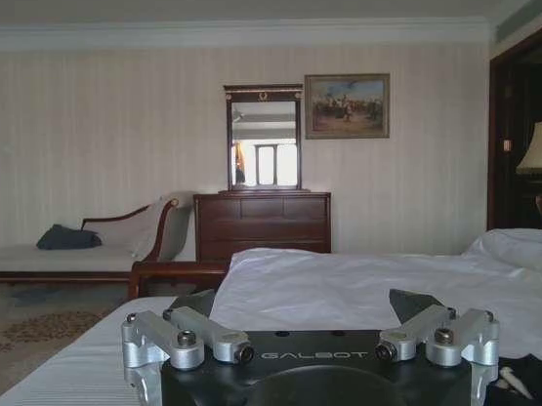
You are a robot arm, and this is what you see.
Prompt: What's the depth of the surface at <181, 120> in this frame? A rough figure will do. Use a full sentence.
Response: The camera sees the surface at <181, 120> at a depth of 3.6 meters.

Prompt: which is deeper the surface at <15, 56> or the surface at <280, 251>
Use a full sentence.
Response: Ranking the surface at <15, 56> and the surface at <280, 251> by depth, the farther comes out as the surface at <15, 56>.

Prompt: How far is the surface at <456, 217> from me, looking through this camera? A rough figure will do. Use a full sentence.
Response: The camera is separated from the surface at <456, 217> by 3.6 meters.

